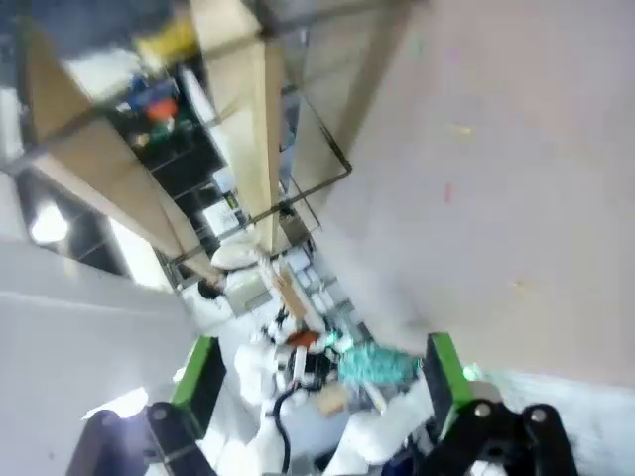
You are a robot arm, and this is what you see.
the spot at pixel (617, 346) vs the spot at pixel (99, 321), which is further away
=> spot at pixel (99, 321)
Estimate the real-world distance between the spot at pixel (617, 346) and the spot at pixel (103, 353). Give it in m. Leave out the unit.
=> 3.32
From where this photo was taken, how far away is the spot at pixel (479, 185) in m? Leave out the unit.
=> 0.35
Which one's further back, the spot at pixel (575, 226) or the spot at pixel (103, 353)?
=> spot at pixel (103, 353)
Given 1.6 m, is the spot at pixel (114, 299) nearer the camera than that? Return a boolean.
=> false
